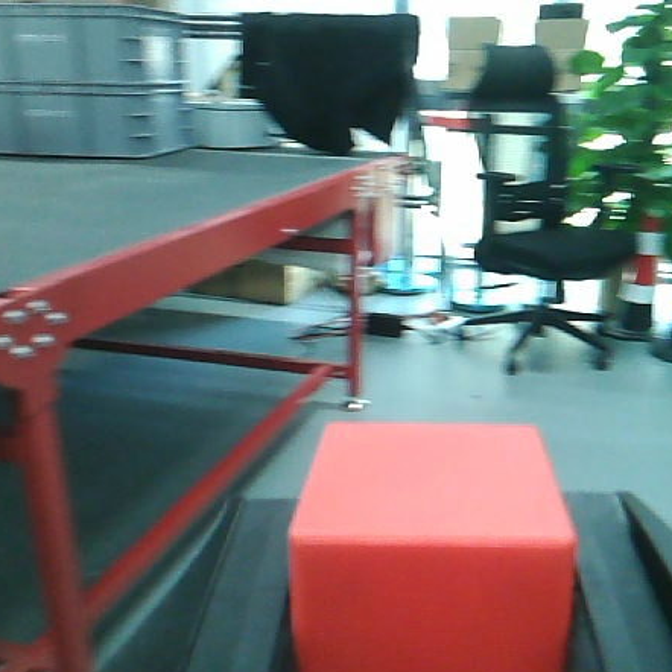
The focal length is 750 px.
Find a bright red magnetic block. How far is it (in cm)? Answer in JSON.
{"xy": [432, 538], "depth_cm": 8.4}
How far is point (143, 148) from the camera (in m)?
1.420
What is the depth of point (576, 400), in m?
2.365
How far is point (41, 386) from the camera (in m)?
1.011
